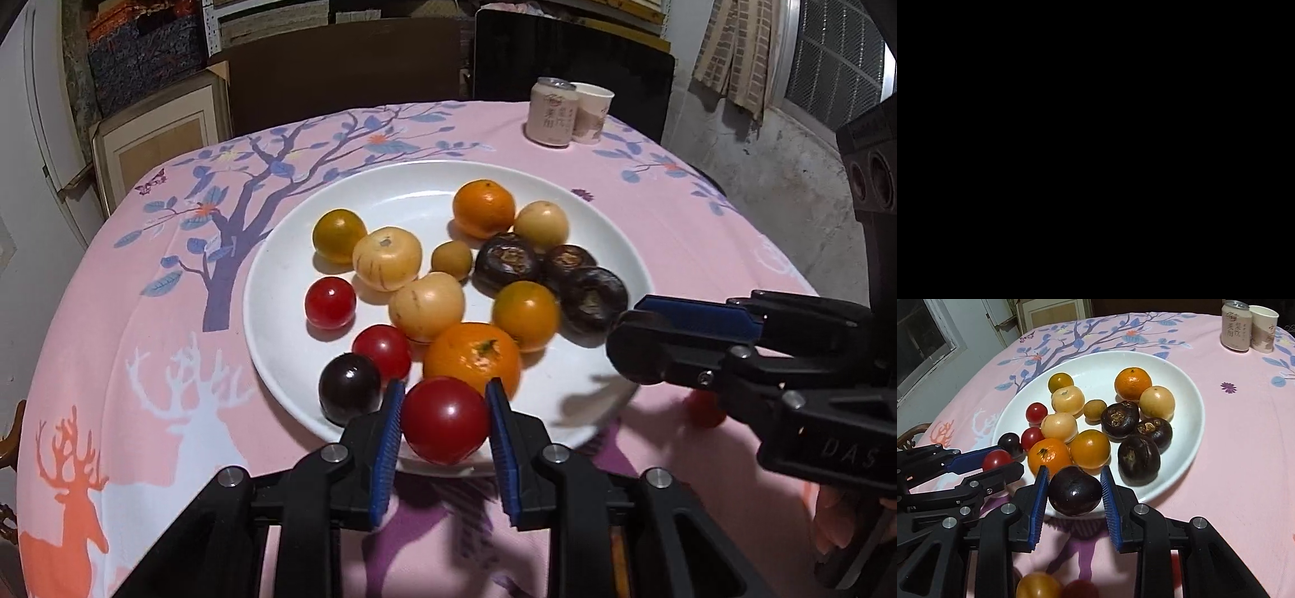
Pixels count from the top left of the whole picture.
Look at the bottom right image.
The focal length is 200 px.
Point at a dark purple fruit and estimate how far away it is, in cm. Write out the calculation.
Location: (1075, 491)
Edge pixels: (1051, 478), (1095, 507)
Span in pixels = sqrt((1095 - 1051)^2 + (507 - 478)^2) = 53 px
Real span ≈ 3.0 cm
Distance from the camera = focal length * real span / span in pixels = 200 * 3.0 / 53 = 11.3 cm
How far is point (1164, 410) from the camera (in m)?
0.196
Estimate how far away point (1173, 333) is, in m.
0.362
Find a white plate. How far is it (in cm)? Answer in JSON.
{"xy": [1179, 382], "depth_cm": 22.1}
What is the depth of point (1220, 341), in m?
0.305
